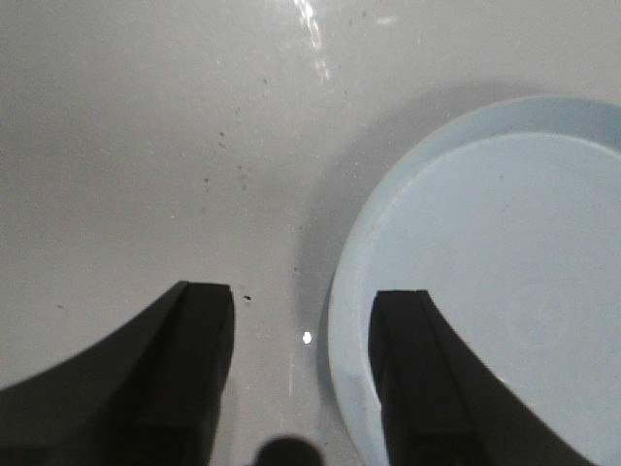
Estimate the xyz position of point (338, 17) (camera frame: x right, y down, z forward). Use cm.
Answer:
(1.1, -8.2, 20.2)

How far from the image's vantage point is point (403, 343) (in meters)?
0.09

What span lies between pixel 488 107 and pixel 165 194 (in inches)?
5.48

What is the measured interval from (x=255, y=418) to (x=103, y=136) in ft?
0.42

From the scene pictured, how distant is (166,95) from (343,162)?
0.253ft

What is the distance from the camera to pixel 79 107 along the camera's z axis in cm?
19.2

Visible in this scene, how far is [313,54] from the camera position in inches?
7.87

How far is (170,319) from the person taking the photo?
0.309 ft

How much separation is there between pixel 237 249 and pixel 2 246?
0.297ft

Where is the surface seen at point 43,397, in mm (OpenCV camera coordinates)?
(-37, 26, 67)

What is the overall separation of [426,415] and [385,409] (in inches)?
0.72

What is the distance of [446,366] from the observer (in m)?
0.09

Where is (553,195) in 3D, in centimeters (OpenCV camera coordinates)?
(10.4, -0.7, 20.6)

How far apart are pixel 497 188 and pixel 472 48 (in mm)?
61

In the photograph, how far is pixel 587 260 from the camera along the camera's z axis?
20.6 cm

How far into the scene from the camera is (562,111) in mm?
206

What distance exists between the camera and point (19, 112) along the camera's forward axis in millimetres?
190

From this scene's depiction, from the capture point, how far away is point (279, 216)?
0.642ft
